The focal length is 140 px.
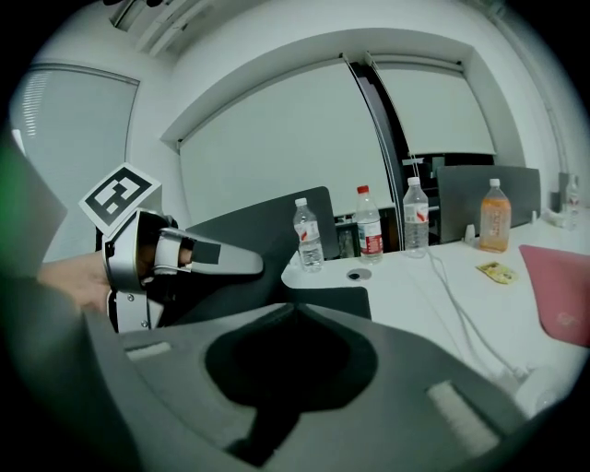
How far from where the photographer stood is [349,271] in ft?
1.24

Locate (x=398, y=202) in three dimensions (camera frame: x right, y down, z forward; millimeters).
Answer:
(456, -139, 527)

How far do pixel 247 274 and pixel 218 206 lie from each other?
0.82m

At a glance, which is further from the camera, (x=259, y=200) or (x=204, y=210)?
(x=204, y=210)

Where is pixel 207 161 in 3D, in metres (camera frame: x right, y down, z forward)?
(-0.574, -0.470, 0.762)

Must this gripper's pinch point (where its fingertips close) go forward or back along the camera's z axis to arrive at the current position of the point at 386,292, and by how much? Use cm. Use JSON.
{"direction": "forward", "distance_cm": 14.3}

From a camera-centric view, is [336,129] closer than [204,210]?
Yes

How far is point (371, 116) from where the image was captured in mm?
474

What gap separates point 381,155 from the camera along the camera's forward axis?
19.91 inches

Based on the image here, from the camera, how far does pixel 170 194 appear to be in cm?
80.9

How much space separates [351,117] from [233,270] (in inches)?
29.39

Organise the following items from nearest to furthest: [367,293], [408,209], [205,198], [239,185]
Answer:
[367,293]
[408,209]
[239,185]
[205,198]

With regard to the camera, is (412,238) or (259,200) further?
(259,200)

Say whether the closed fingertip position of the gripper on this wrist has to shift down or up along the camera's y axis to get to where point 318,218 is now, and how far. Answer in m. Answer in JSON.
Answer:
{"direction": "up", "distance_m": 0.104}

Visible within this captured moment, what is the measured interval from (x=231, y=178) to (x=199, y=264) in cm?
77.4

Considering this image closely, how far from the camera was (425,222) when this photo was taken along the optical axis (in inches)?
11.73

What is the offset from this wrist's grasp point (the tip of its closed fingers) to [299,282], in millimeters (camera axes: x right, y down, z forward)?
(17, 88, 281)

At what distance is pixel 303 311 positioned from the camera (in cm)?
9.5

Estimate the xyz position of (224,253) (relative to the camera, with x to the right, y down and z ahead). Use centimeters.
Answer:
(-6.7, 1.9, 12.1)

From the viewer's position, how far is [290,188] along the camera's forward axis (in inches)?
25.61

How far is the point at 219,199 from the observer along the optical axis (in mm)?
788

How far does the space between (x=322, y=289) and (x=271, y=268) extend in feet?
0.69

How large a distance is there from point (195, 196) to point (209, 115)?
58.5cm

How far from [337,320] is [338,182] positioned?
604 millimetres

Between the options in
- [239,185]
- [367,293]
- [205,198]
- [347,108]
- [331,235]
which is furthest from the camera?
[205,198]

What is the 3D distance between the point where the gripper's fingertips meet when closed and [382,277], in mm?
303

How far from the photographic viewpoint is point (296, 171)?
0.63 meters
